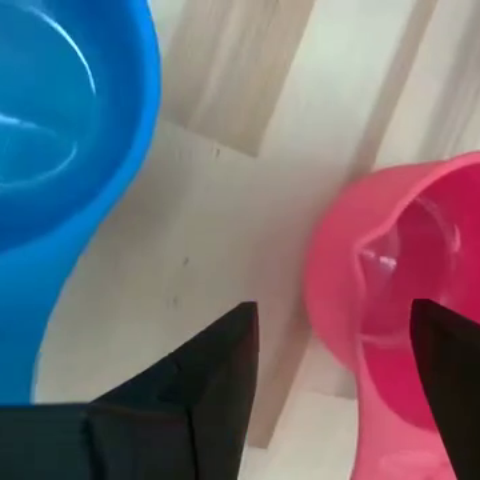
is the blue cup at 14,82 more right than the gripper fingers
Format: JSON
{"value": false}
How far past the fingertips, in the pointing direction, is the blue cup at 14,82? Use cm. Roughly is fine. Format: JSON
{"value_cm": 3}
